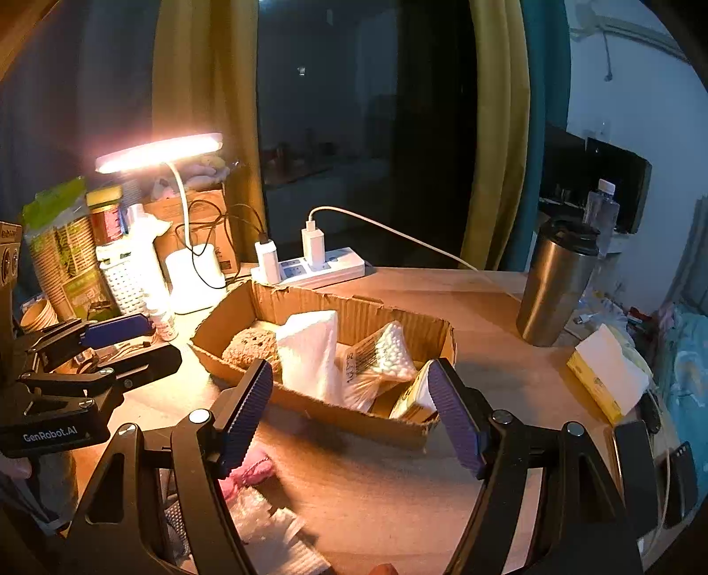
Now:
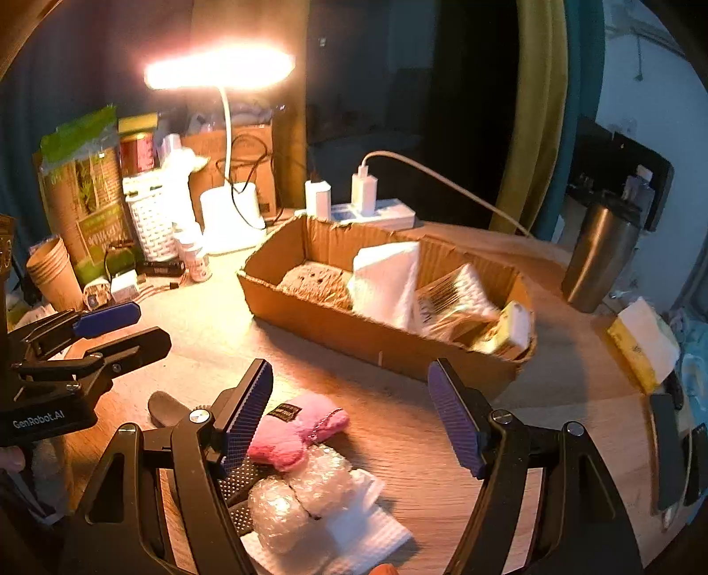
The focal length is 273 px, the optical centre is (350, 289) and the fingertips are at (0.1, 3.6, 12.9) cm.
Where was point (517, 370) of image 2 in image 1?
[423, 433]
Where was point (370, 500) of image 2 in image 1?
[290, 534]
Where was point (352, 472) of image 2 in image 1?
[276, 510]
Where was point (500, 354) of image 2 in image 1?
[408, 418]
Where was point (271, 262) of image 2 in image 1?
[221, 327]
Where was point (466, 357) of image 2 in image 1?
[371, 421]
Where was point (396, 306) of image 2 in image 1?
[318, 370]
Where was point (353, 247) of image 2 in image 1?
[291, 310]
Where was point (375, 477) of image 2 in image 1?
[297, 516]
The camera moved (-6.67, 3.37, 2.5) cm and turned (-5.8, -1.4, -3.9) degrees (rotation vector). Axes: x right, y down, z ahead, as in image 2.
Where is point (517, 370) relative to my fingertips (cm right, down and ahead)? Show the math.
Same point in image 1: (423, 433)
Lens distortion: too large to triangulate
Depth ≈ 16.1 cm
Right of the camera ≈ 11.9 cm
Down from the camera ≈ 5.8 cm
From the fingertips = (right, down, depth) − fingertips = (11.9, 5.8, 16.1) − (0.1, 3.6, 12.9) = (11.8, 2.2, 3.2) cm
Would the fingertips close on that exact spot? no
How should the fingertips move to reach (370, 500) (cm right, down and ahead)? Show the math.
Same point in image 1: (290, 534)
Lens distortion: too large to triangulate
Depth ≈ 13.2 cm
Right of the camera ≈ 1.2 cm
Down from the camera ≈ 13.1 cm
From the fingertips = (right, down, depth) − fingertips = (1.2, 13.1, 13.2) − (0.1, 3.6, 12.9) = (1.1, 9.5, 0.3) cm
Would the fingertips close on that exact spot? no
